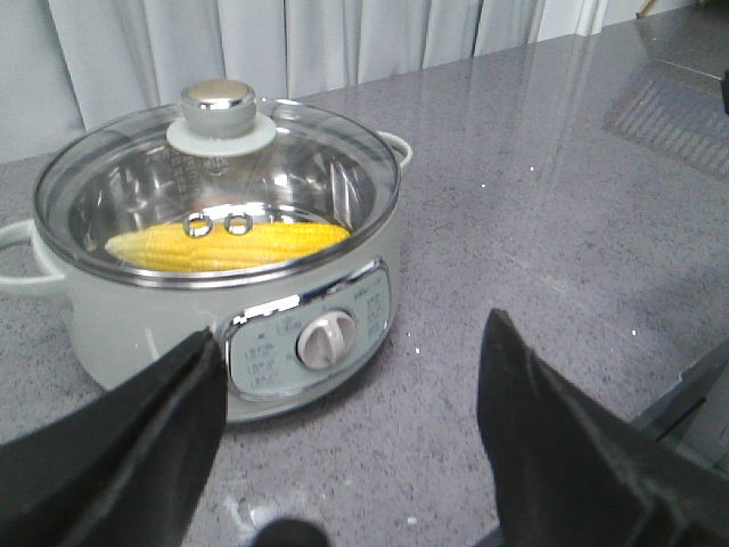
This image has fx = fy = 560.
the bright yellow corn cob seen at <229, 244> z-depth:
39.2 cm.
sensor-to-pale round knob seen at <222, 105> distance:
34.0 cm.
range to point <7, 286>:
30.4 cm.
